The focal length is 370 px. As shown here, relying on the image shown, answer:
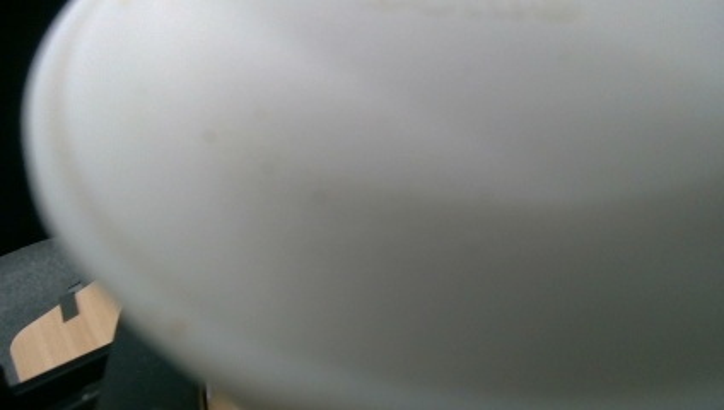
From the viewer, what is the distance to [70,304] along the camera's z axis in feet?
1.39
